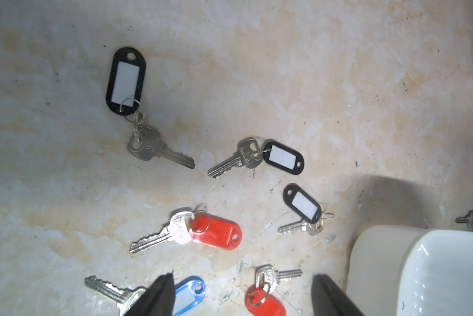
Would a block dropped immediately to the image-left of the small silver metal key seen at (149, 147) crowd the space between the small silver metal key seen at (149, 147) and the black-tagged key seen at (299, 201)?
Options: yes | no
no
Which edge should a side-to-side scan start from, left or right, if the small silver metal key seen at (149, 147) is meant to come after the black-tagged key seen at (299, 201)?
Options: right | left
right
If pixels are streamed from the bottom row upward, does the blue tag seen at (191, 289) arrive after the black-tagged key seen at (299, 201)?
Options: no | yes
no
